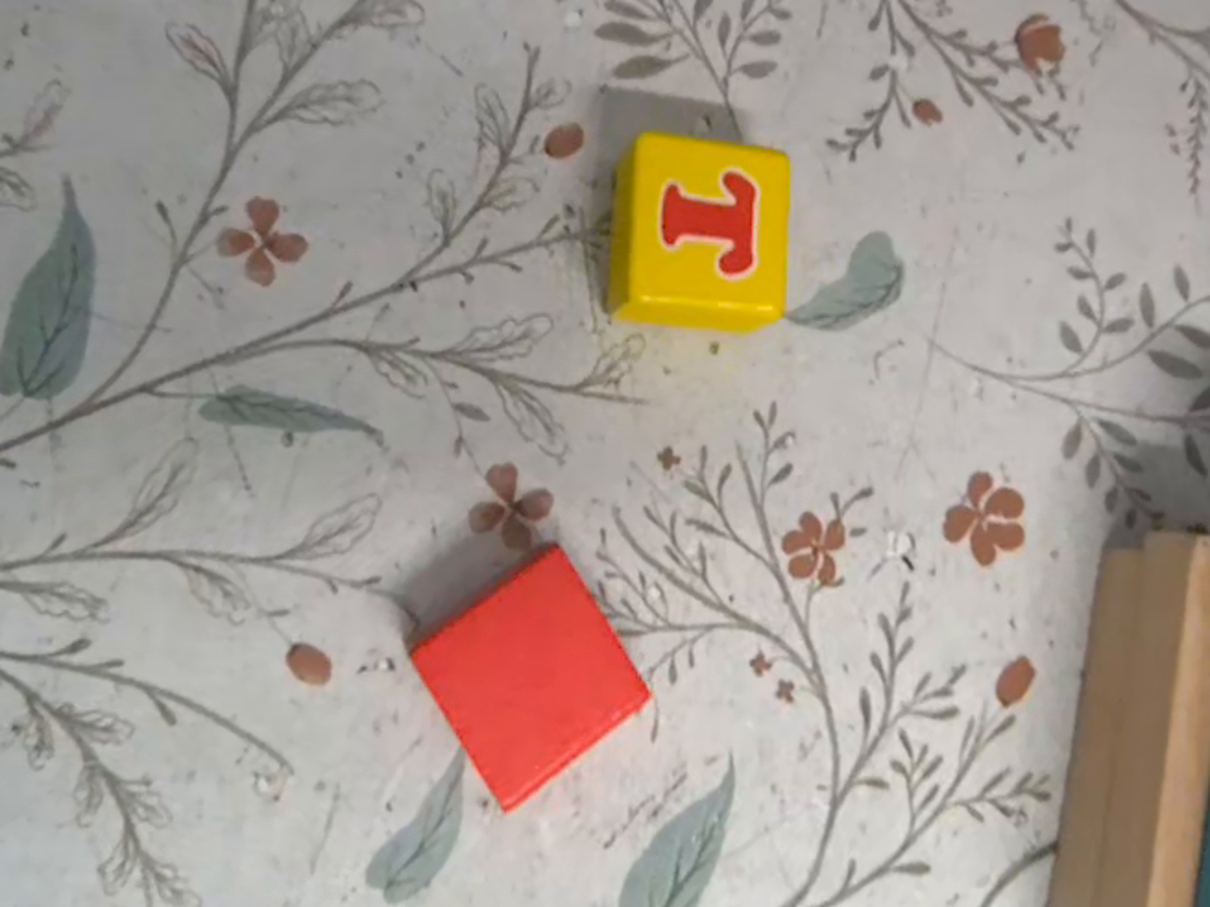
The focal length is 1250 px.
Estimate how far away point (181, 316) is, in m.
0.217
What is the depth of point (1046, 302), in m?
0.255
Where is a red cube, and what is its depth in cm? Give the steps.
Pixel: (529, 677)
Edges: (457, 734), (606, 621)
Apparent span = sqrt((606 - 457)^2 + (734 - 621)^2) = 187 px
Real span ≈ 3.0 cm
Depth = focal length * real span / apparent span = 1250 * 3.0 / 187 = 20.1 cm
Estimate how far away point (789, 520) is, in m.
0.236
